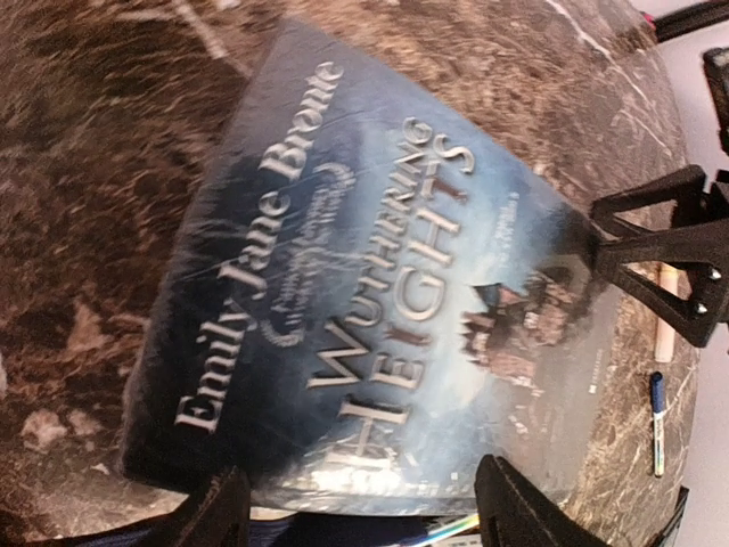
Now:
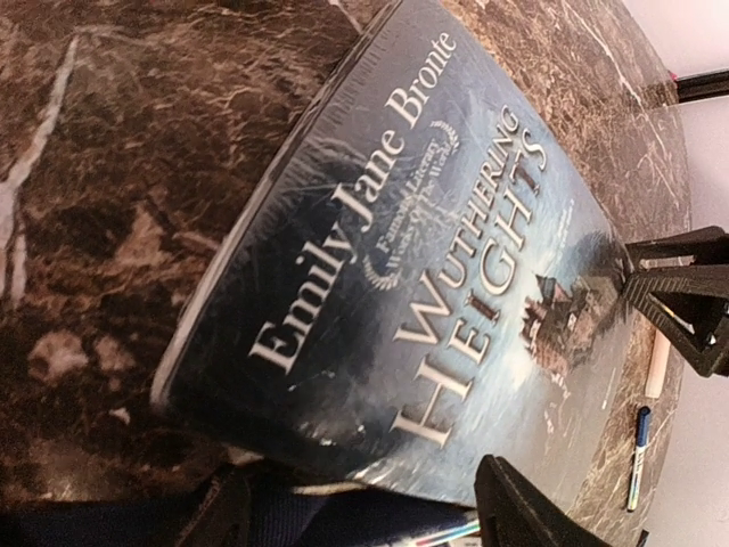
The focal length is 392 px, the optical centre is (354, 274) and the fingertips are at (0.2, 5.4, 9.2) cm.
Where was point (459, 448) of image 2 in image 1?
[407, 469]
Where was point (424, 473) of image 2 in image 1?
[373, 496]
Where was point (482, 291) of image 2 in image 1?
[402, 321]
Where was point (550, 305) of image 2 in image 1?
[497, 312]
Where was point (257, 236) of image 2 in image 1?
[161, 325]
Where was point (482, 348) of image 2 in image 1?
[413, 374]
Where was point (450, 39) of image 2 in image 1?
[335, 66]
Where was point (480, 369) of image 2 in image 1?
[415, 395]
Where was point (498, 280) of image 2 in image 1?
[422, 305]
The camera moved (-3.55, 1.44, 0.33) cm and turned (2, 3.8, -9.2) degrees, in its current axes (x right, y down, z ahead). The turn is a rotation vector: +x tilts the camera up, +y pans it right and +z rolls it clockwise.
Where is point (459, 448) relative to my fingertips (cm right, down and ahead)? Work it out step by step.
Match in image 1: (407, 469)
Lens distortion: significant, but it mostly cancels in the depth
Without the rotation = (407, 469) rotated by (-2, -3.8, 9.2) degrees = (348, 489)
Disparity in x = 348 - 459 = -111 px
Pixels from centre = 348 - 354 = -6 px
Depth = (focal length * move right - pixels from centre * move ahead) / disparity = (392 * (-3.55) - (-6) * 0.33) / (-111) = (-1391.6 - (-1.98)) / (-111) = -1389.62 / (-111) = 12.5 cm
Right of the camera: about 3.7 cm
Down from the camera: about 6.1 cm
From the fingertips = (right, down, depth) - fingertips = (3.7, 6.1, 12.5) - (0.2, 5.4, 9.2) = (3.5, 0.7, 3.3) cm
Is that point where the fingertips would close? no
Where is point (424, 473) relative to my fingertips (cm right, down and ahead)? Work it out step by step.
Match in image 1: (373, 496)
Lens distortion: too large to triangulate
Depth: about 10.8 cm
Right of the camera: about 2.1 cm
Down from the camera: about 6.1 cm
From the fingertips = (right, down, depth) - fingertips = (2.1, 6.1, 10.8) - (0.2, 5.4, 9.2) = (1.9, 0.7, 1.6) cm
Is that point where the fingertips would close? maybe
